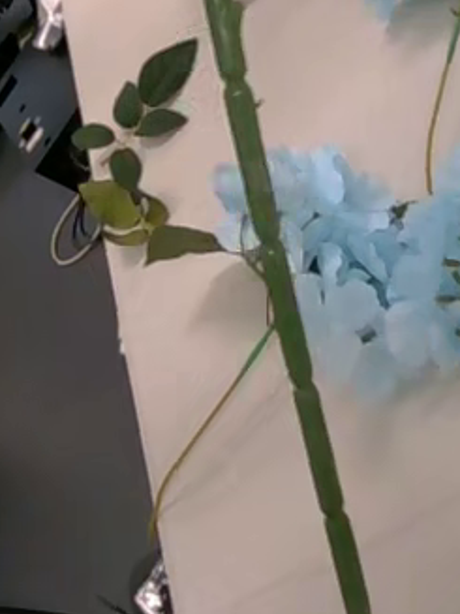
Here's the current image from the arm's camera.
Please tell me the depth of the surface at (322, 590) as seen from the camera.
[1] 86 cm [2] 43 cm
2
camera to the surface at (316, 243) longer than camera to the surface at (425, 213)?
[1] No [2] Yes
2
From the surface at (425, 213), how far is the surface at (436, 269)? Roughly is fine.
3 cm
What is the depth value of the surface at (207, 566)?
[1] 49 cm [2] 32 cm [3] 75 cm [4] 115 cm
1
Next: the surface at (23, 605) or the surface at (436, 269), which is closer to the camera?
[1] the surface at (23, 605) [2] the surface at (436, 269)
2
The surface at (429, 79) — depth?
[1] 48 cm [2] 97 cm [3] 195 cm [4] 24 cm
1
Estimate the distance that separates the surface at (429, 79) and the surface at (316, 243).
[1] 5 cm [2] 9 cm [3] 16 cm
3
